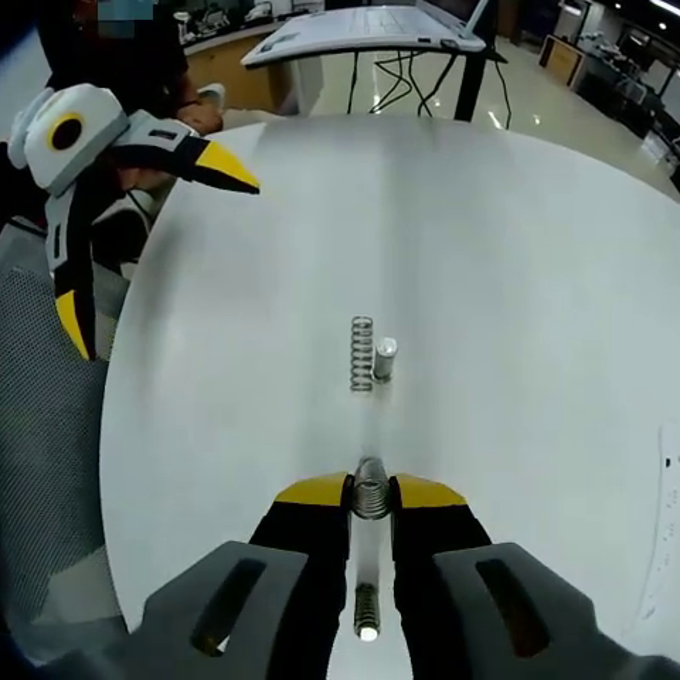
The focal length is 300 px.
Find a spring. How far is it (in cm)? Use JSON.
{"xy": [361, 325], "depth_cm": 22.8}
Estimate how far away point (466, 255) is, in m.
0.254
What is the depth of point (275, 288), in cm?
24.1
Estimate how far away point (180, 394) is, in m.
0.211
